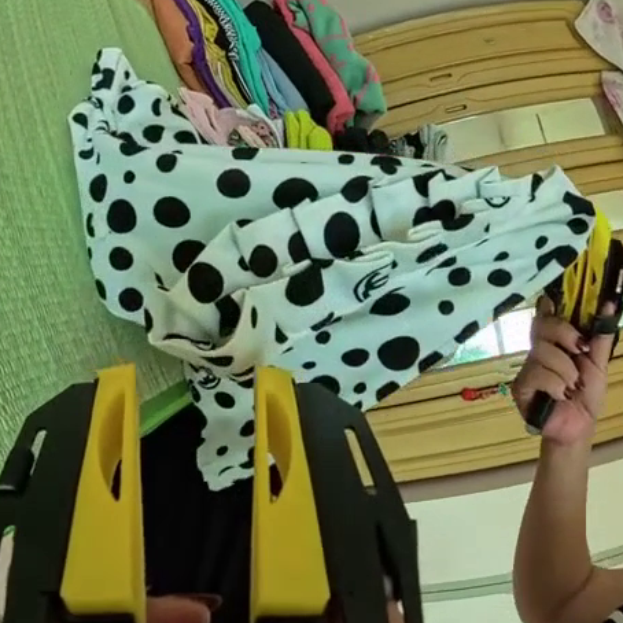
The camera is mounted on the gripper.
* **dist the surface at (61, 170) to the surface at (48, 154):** 0.019 m.
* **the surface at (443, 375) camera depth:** 1.599 m.
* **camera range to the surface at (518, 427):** 1.568 m.
